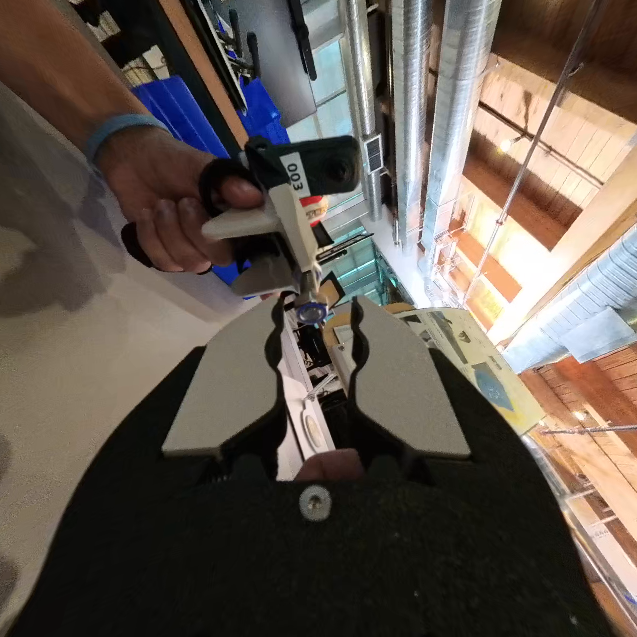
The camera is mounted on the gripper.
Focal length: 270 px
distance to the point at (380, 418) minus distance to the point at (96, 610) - 0.031 metres
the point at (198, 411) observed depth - 0.070 metres
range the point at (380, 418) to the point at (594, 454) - 5.963 metres
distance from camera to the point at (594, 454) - 3.954 metres
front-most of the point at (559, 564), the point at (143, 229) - the point at (559, 564)
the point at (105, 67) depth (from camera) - 0.207 metres
